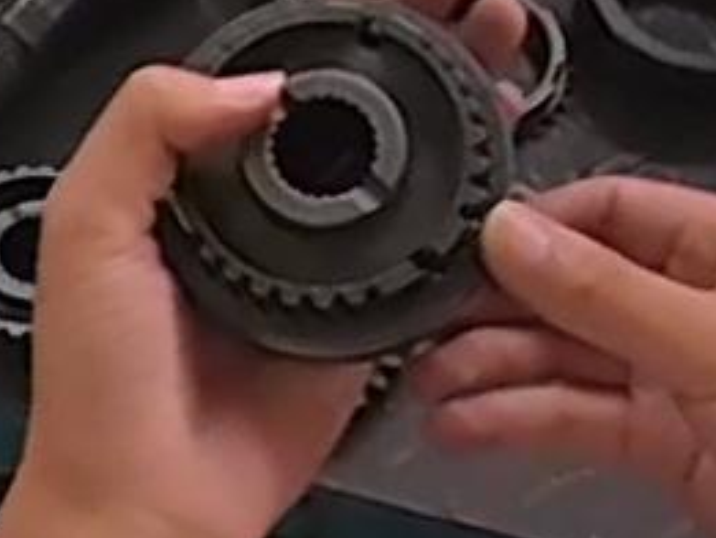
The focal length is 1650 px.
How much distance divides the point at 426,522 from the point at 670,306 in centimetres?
12.8

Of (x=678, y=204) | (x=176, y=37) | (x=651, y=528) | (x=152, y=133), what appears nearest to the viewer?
(x=152, y=133)

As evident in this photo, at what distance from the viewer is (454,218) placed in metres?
0.358

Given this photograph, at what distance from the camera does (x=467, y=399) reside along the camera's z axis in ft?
1.282

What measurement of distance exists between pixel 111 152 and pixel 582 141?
21.6 centimetres

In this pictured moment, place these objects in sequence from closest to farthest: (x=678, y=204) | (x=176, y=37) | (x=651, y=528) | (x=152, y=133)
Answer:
1. (x=152, y=133)
2. (x=678, y=204)
3. (x=651, y=528)
4. (x=176, y=37)

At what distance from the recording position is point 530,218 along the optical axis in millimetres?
358

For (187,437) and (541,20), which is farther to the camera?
(541,20)

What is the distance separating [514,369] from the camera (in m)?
0.405

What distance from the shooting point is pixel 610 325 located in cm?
36.1

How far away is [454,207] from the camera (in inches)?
14.12

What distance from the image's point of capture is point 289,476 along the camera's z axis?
0.379 m

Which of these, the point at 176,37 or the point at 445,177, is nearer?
the point at 445,177

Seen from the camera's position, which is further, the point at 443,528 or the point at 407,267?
the point at 443,528

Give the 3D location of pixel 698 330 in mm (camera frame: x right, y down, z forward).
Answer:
(73, 13, 358)

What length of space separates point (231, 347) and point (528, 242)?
70mm

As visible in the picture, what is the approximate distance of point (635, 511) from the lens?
17.77 inches

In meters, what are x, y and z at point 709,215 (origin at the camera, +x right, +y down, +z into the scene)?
(0.081, -0.012, 0.389)

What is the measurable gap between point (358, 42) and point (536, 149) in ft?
0.554

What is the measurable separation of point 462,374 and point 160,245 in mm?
78

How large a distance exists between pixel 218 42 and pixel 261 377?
0.249 feet

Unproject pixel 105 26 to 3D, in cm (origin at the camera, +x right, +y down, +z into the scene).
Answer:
(-7.9, -7.6, 51.8)

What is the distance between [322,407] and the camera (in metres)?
0.387
